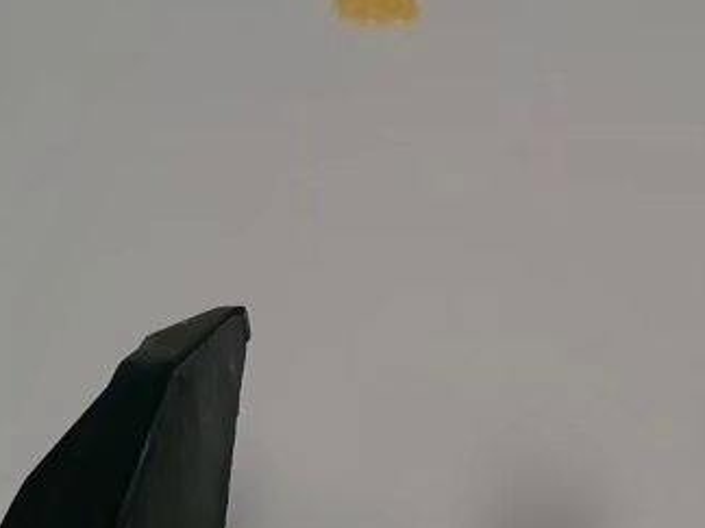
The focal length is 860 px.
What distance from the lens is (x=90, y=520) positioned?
0.268 feet

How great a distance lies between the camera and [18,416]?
229 mm

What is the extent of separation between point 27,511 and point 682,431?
18.2 cm

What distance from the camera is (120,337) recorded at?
0.806ft

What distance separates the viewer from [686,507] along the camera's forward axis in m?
0.20

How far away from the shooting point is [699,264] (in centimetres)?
26.0

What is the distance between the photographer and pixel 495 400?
22.8 cm

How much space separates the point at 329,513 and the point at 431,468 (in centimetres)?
2.8

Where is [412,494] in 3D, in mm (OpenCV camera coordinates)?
(15, 57, 211)

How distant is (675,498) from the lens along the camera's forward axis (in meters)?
0.21

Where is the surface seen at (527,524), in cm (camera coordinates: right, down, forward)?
(4.3, 6.4, 20.4)

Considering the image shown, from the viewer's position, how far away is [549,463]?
0.21 metres

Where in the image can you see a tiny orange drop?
[377,1]
